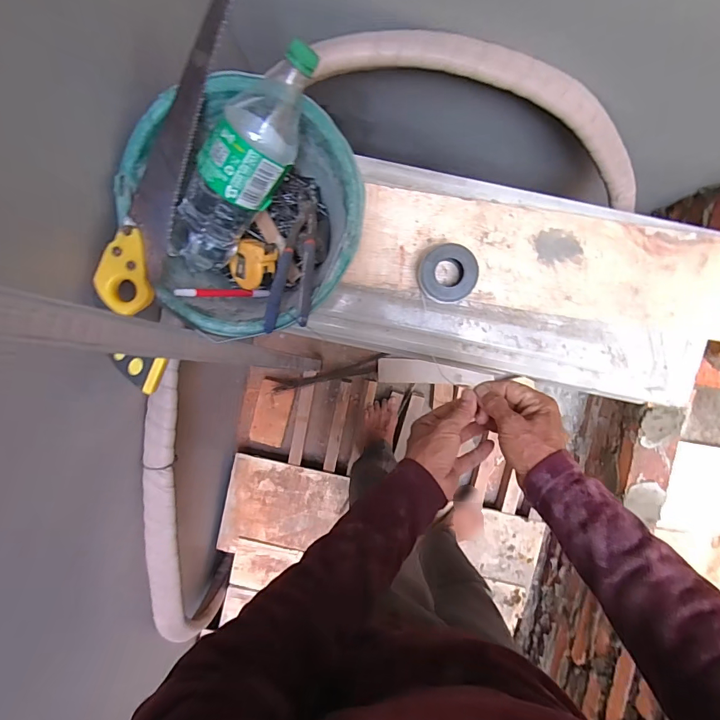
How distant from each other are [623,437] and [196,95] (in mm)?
1094

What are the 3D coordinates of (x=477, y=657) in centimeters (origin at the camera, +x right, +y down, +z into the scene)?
(10.6, 26.6, 36.9)

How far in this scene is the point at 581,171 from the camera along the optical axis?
947mm

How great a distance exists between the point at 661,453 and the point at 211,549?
3.887 ft

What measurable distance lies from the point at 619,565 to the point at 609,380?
417mm

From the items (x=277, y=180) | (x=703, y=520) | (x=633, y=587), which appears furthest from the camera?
(x=703, y=520)

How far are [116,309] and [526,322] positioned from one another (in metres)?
0.573

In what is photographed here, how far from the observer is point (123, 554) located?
2.183 ft

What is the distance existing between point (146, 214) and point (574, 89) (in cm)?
64.0

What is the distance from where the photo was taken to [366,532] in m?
0.369

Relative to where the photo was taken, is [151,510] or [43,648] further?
[151,510]

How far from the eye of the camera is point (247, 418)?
1242 mm

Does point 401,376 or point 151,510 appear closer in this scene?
point 151,510

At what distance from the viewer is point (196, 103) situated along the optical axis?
0.446m

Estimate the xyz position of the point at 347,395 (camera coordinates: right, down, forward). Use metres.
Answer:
(-0.036, 0.101, 1.180)

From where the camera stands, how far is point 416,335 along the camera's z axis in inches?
26.56

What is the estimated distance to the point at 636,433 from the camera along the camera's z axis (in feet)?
3.155

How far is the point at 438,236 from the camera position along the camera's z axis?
0.632 m

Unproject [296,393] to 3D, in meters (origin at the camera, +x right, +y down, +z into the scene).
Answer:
(-0.185, 0.097, 1.201)

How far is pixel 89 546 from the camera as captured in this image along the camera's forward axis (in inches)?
23.44

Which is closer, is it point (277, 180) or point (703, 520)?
point (277, 180)

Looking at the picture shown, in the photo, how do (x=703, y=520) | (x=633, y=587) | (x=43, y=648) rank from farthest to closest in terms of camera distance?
1. (x=703, y=520)
2. (x=43, y=648)
3. (x=633, y=587)

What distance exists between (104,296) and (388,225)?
0.396 meters
